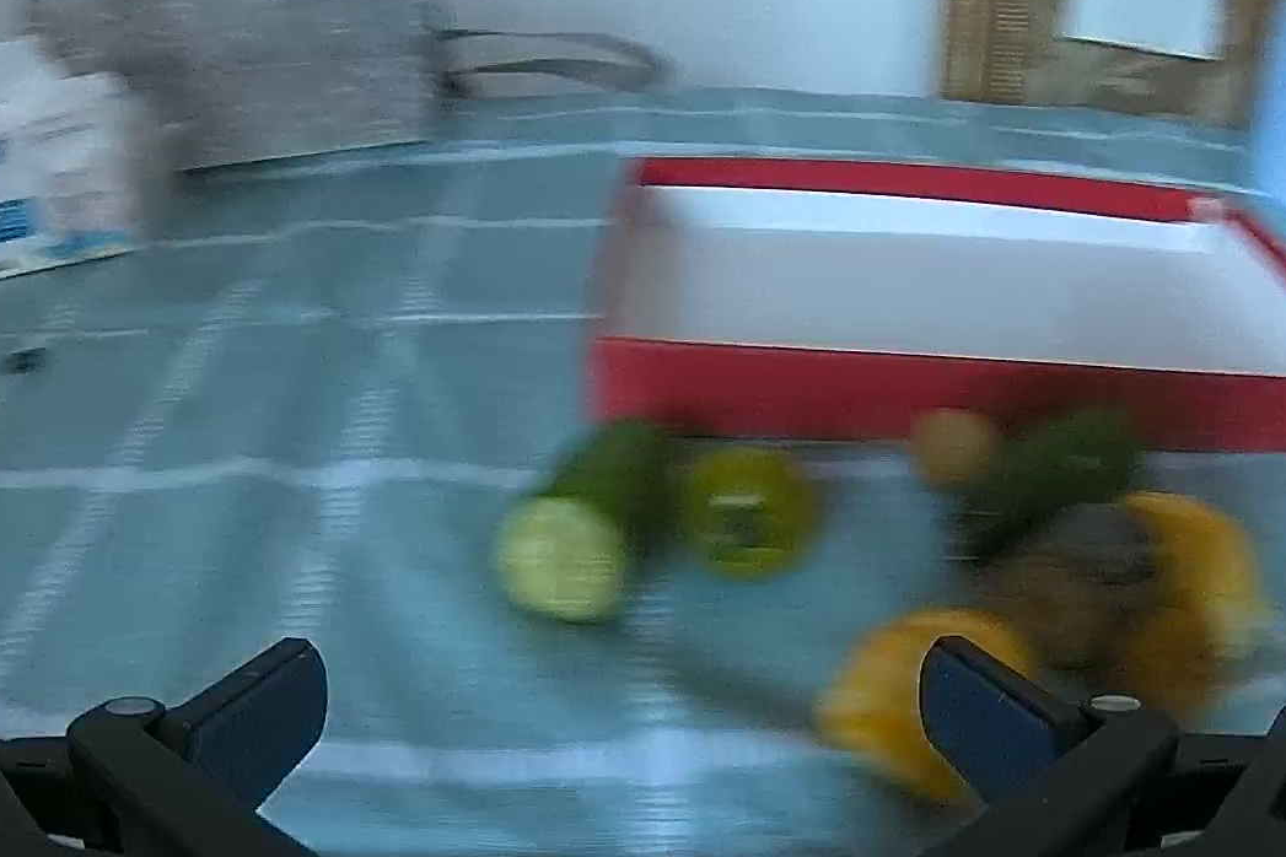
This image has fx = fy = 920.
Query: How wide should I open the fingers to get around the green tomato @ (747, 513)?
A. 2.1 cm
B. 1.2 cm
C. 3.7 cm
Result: C
